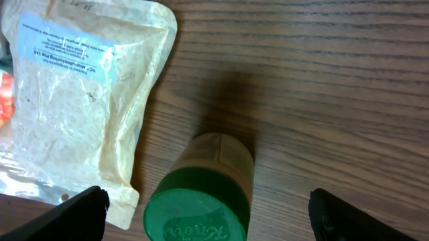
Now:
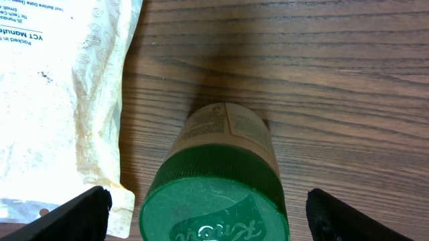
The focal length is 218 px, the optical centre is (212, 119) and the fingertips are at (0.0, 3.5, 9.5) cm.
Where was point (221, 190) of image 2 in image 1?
[202, 201]
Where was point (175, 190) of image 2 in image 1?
[171, 196]
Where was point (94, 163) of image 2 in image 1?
[112, 164]
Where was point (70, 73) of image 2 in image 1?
[109, 97]
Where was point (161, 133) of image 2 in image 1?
[169, 148]
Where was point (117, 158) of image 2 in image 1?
[131, 163]
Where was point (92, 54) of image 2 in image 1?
[127, 85]
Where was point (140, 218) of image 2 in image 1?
[144, 212]
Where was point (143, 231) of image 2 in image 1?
[144, 222]
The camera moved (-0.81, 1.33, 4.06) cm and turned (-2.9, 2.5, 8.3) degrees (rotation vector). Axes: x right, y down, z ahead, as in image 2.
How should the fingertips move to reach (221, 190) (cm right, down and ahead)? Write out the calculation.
Same point in image 1: (202, 201)
Lens distortion: small
Corrected for the turn = (202, 201) rotated by (2.9, -2.5, -8.3) degrees = (204, 190)
Parallax in x = 204 - 221 = -17 px
Pixels from centre = 204 - 212 = -8 px
Depth = (focal length · move right - pixels from centre · move ahead) / parallax = (218 · (-0.81) - (-8) · 4.06) / (-17) = (-176.58 - (-32.48)) / (-17) = -144.1 / (-17) = 8.5 cm
Right of the camera = (x - centre x) · depth / focal length = (221 - 212) · 8.5 / 218 = 0.4 cm
Down from the camera = (y - centre y) · depth / focal length = (190 - 119) · 8.5 / 218 = 2.8 cm
Offset = (right, down, depth) - fingertips = (0.4, 2.8, 8.5) - (0.0, 3.5, 9.5) = (0.4, -0.7, -1.0) cm
Would closing now pinch that exact spot? maybe
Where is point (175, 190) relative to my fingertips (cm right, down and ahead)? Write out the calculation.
Same point in image 1: (171, 196)
Lens distortion: small
Corrected for the turn = (171, 196) rotated by (2.9, -2.5, -8.3) degrees = (173, 190)
Parallax in x = 173 - 175 = -2 px, too small to triangulate
Depth ≈ 8.4 cm
Right of the camera = (x - centre x) · depth / focal length = (175 - 212) · 8.4 / 218 = -1.4 cm
Down from the camera = (y - centre y) · depth / focal length = (190 - 119) · 8.4 / 218 = 2.7 cm
Offset = (right, down, depth) - fingertips = (-1.4, 2.7, 8.4) - (0.0, 3.5, 9.5) = (-1.4, -0.8, -1.1) cm
Would closing now pinch that exact spot? maybe
